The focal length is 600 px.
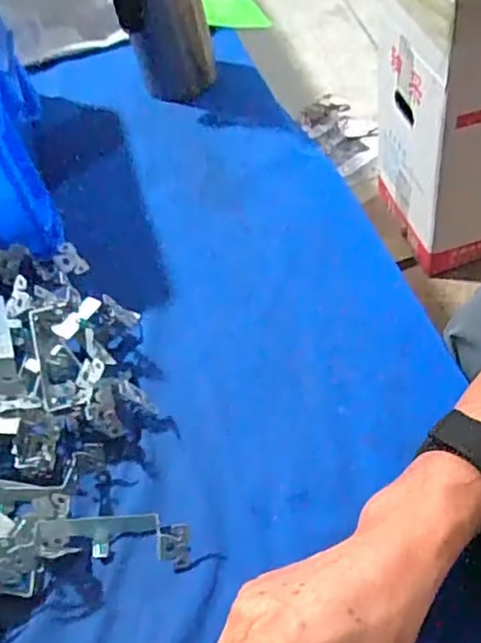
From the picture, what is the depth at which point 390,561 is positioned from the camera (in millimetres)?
255

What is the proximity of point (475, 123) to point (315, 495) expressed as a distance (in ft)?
2.93

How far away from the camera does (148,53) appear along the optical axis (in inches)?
25.47

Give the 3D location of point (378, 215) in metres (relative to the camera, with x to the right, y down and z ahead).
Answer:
(0.327, -0.232, 1.449)

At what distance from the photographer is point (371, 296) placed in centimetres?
47.2

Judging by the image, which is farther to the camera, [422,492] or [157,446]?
[157,446]

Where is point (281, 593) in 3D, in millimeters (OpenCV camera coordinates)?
(18, 125, 255)

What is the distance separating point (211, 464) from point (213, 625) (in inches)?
4.09

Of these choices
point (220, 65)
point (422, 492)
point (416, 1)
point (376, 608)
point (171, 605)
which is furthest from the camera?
point (416, 1)

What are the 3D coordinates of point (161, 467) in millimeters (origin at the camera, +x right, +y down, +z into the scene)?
(-52, 100, 400)

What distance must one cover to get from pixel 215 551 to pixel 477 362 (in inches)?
8.75

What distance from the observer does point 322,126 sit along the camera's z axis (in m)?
1.90

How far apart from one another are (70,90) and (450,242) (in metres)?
0.81

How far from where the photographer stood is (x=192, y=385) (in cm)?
44.4

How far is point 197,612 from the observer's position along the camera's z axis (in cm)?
33.7

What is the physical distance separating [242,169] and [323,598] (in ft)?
1.45

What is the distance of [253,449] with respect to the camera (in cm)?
39.6

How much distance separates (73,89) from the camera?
708 millimetres

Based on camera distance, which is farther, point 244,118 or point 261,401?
point 244,118

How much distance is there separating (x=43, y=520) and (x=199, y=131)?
418mm

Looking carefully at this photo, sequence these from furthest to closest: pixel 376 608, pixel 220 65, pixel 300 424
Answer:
pixel 220 65
pixel 300 424
pixel 376 608

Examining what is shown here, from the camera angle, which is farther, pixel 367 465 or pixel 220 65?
pixel 220 65

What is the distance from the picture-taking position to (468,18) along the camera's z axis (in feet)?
2.98
